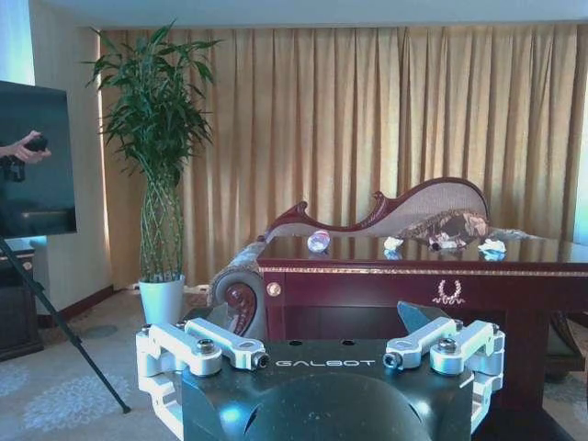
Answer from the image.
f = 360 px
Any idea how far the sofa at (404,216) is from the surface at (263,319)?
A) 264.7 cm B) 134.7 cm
B)
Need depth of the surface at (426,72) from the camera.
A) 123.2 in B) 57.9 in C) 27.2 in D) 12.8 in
A)
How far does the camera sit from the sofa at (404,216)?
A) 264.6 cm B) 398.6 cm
A)
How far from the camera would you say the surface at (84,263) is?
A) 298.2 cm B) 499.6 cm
A)
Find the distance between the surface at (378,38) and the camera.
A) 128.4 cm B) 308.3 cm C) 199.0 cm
B)
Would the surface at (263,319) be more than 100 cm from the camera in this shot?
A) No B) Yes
B)
